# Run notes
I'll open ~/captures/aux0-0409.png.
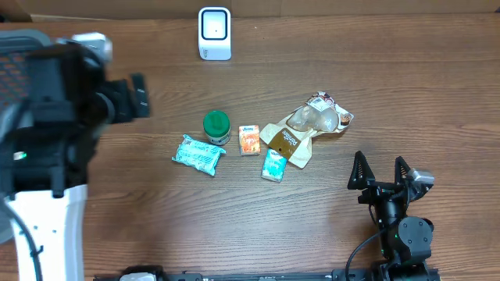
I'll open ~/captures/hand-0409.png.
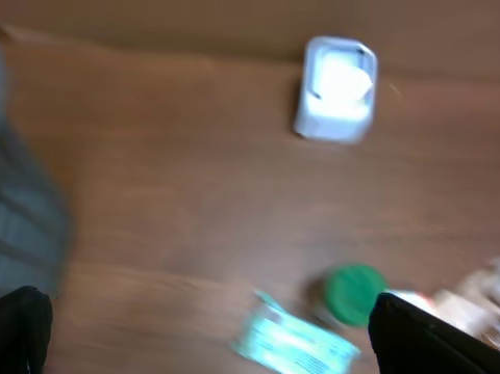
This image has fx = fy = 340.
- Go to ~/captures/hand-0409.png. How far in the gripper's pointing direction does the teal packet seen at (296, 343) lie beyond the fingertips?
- 21.8 centimeters
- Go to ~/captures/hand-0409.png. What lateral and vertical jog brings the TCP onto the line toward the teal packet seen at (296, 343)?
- Right by 11.0 centimeters, down by 28.3 centimeters
